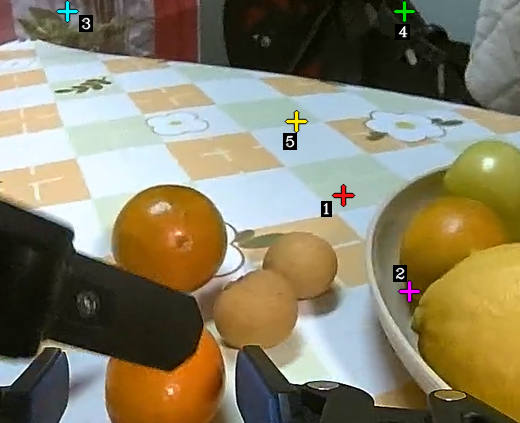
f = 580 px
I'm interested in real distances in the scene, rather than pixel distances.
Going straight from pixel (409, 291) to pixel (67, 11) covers 37 inches.
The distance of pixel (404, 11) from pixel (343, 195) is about 35 inches.
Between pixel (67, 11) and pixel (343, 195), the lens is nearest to pixel (343, 195).
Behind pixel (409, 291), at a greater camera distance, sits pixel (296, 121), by 7 inches.
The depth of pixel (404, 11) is 42 inches.
